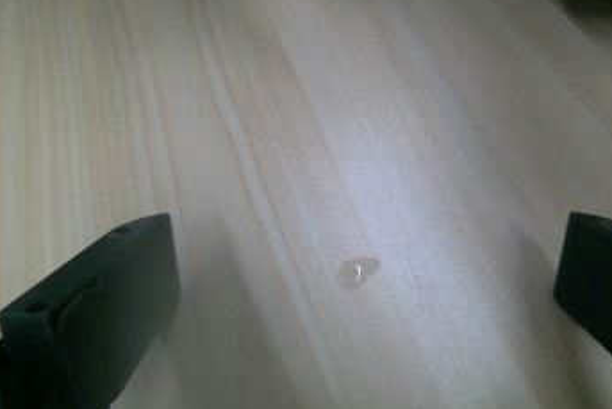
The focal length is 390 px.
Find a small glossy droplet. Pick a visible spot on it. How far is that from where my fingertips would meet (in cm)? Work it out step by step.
Where the fingertips would meet: at (361, 225), depth ~ 11.2 cm
Small glossy droplet: at (359, 268), depth ~ 10.0 cm
Ahead = object depth - fingertip depth = 10.0 - 11.2 = -1.2 cm
Right of the fingertips ~ -0.2 cm
Down from the fingertips ~ 1.0 cm
Distance = sqrt(ahead**2 + right**2 + down**2) = sqrt((-1.2)**2 + (-0.2)**2 + 1.0**2) = 1.6 cm
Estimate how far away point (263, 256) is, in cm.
10.1
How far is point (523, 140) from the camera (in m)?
0.118
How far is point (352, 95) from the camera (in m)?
0.127
